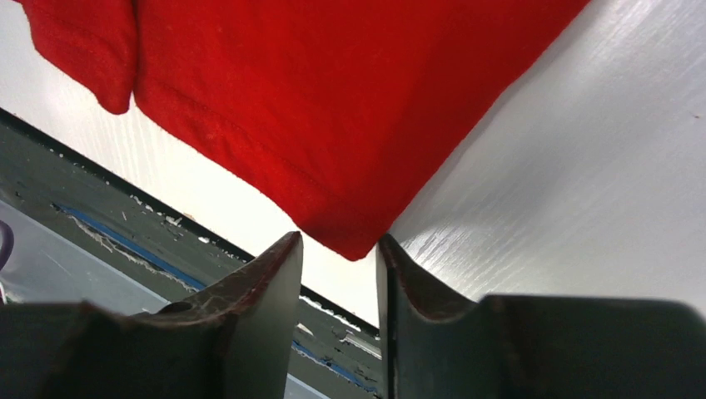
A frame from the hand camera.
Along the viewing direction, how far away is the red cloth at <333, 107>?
11.7 centimeters

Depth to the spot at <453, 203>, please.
12.5 centimeters

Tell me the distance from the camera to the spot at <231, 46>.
12.0 centimeters

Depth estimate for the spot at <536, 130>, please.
9.9 centimeters

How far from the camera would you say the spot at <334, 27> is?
10.2 centimeters

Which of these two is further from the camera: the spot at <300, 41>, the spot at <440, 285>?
the spot at <300, 41>

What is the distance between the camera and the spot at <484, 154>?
10.9 centimeters

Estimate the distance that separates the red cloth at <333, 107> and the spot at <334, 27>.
2.5 centimeters

